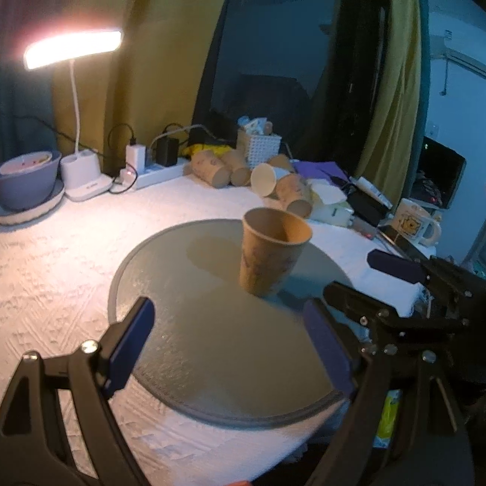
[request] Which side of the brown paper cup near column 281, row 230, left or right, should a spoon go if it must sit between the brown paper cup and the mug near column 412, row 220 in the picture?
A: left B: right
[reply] B
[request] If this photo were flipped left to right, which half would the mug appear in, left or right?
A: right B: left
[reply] B
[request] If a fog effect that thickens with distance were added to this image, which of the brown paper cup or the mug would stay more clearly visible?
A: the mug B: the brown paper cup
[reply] B
